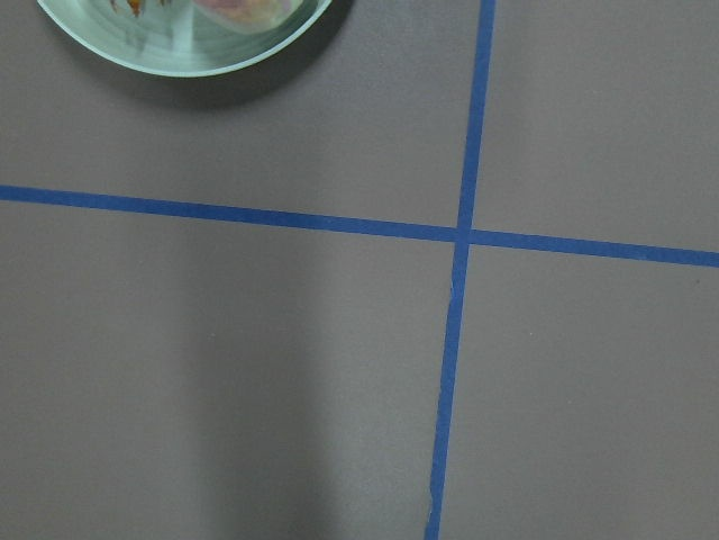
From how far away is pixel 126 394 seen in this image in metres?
0.371

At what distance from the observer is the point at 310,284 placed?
36.4 cm

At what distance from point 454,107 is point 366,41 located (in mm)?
74

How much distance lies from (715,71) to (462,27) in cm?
17.5

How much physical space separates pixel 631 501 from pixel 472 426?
0.422 feet

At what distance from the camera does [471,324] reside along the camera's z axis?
1.198 ft

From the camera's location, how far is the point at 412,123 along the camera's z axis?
1.163ft

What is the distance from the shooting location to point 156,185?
0.360m

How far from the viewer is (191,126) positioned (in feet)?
1.169

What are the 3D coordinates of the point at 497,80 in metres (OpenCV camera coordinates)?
(0.093, -0.127, 0.352)

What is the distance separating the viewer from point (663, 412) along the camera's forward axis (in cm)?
36.9

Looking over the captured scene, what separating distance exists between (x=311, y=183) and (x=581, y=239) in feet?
0.626

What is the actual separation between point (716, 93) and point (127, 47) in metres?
0.393

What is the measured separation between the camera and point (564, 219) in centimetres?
35.9

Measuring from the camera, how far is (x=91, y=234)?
363 millimetres

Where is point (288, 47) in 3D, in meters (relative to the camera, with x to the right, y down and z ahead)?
(-0.049, -0.149, 0.351)

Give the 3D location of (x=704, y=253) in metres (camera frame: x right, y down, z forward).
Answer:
(0.240, -0.010, 0.360)

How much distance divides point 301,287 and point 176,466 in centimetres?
15.9
